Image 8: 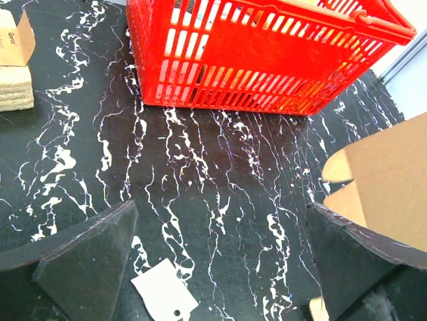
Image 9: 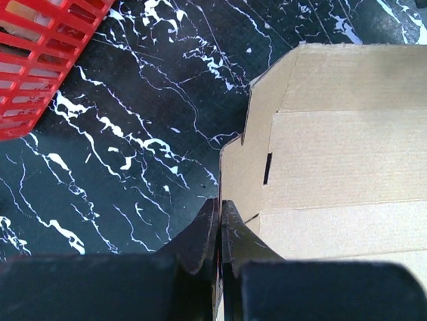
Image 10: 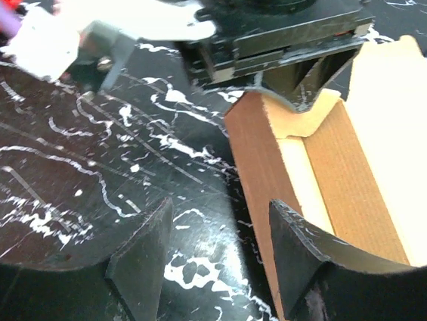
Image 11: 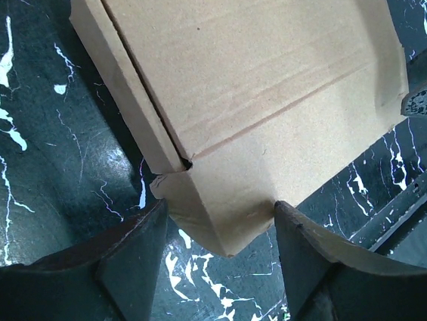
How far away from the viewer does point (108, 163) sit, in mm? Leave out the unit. 168
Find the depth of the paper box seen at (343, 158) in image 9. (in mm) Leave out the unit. 213
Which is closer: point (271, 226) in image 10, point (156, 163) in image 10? point (271, 226) in image 10
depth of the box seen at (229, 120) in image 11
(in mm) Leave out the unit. 133
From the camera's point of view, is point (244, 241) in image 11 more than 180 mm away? no
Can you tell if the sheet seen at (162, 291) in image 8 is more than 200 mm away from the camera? yes
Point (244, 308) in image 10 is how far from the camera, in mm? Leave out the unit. 222
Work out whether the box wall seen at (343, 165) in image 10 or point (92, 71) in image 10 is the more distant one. box wall seen at (343, 165) in image 10
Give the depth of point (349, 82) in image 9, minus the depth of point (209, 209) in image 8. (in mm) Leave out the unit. -258
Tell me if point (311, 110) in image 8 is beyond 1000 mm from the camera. no
